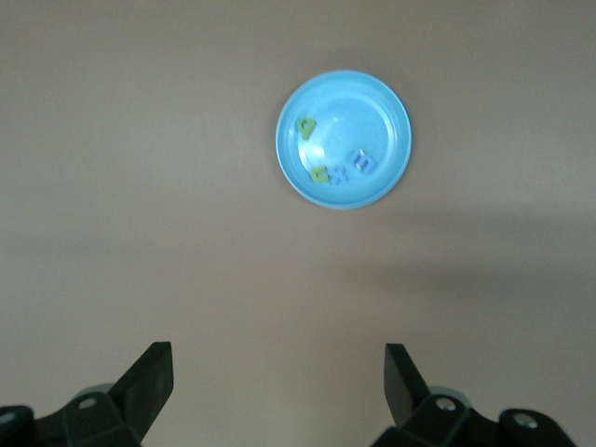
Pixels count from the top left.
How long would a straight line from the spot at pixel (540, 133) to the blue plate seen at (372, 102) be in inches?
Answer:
9.9 inches
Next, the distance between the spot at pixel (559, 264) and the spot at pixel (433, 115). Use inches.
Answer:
11.9 inches
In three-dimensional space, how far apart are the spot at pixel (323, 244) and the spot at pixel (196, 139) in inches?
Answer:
10.5 inches
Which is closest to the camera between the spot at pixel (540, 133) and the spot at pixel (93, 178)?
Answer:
the spot at pixel (540, 133)
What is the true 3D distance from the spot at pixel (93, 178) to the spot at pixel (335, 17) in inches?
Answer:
18.6 inches
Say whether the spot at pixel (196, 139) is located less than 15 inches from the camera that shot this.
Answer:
no
